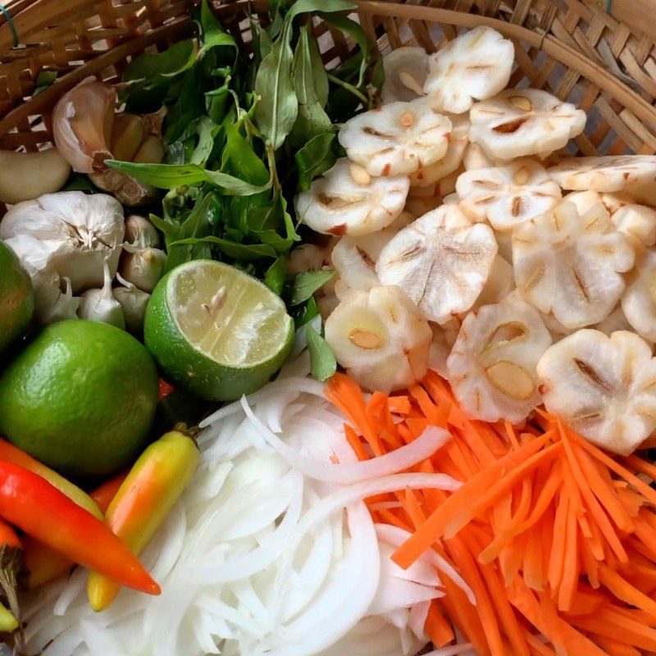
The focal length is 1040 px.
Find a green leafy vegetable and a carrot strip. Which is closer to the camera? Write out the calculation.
Green leafy vegetable: at (184, 177), depth ~ 31.3 cm
Carrot strip: at (454, 504), depth ~ 28.2 cm
Comparison: 28.2 < 31.3
Answer: carrot strip
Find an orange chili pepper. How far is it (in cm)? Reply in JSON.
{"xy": [146, 501], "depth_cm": 28.5}
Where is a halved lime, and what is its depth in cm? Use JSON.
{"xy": [216, 330], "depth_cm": 30.8}
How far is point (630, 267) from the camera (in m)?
0.296
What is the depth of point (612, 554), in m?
0.284
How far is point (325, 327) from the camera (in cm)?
31.8
